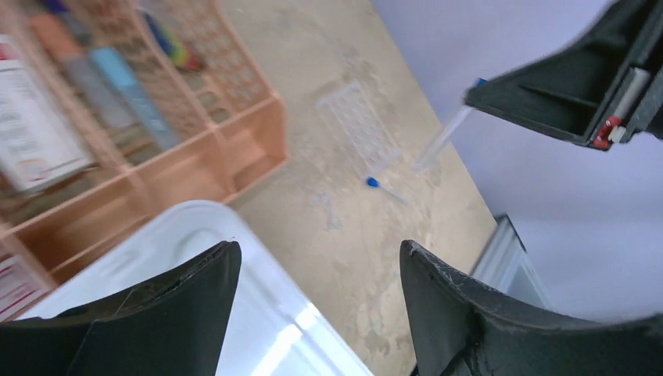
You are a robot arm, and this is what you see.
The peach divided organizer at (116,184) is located 8 in from the end effector's fingertips.
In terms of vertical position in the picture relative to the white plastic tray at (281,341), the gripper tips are further up.
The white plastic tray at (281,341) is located 4 in from the end effector's fingertips.
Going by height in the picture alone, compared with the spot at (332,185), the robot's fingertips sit lower.
